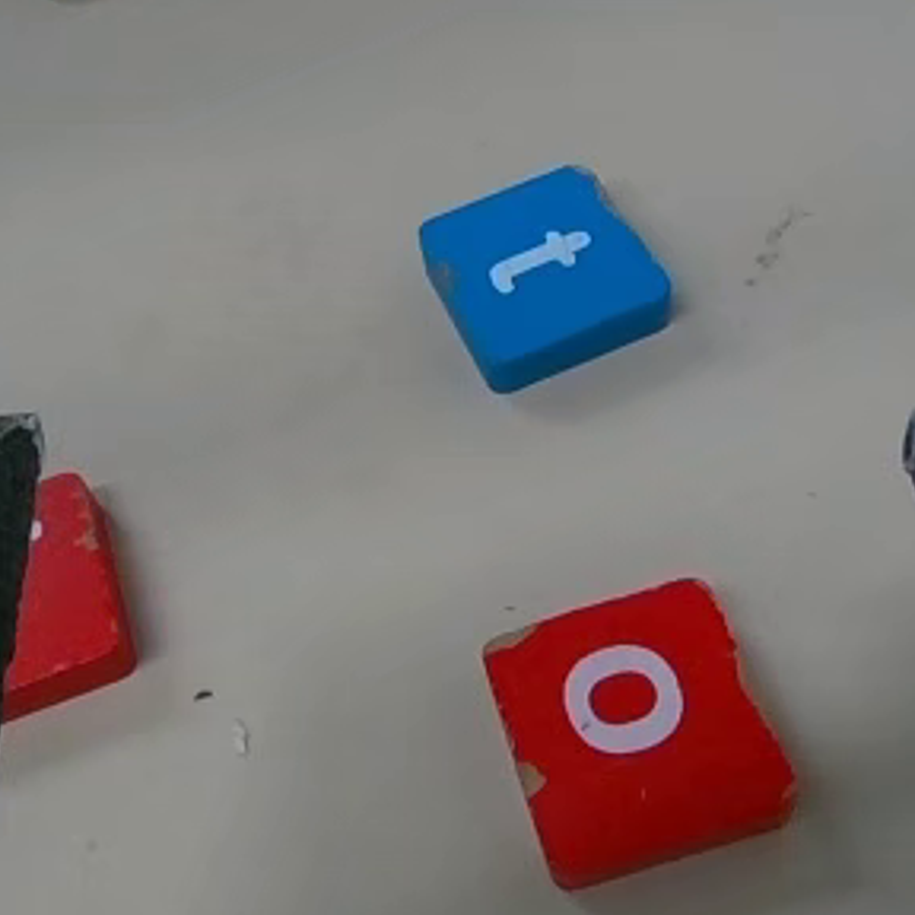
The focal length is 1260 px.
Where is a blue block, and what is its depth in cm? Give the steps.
Pixel: (544, 277)
Edges: (453, 314), (636, 235)
Span in pixels = sqrt((636 - 453)**2 + (314 - 235)**2) = 199 px
True span ~ 3.0 cm
Depth = focal length * true span / span in pixels = 1260 * 3.0 / 199 = 19.0 cm
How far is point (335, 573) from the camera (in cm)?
17.1
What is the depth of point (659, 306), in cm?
18.1
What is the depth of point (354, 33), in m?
0.235
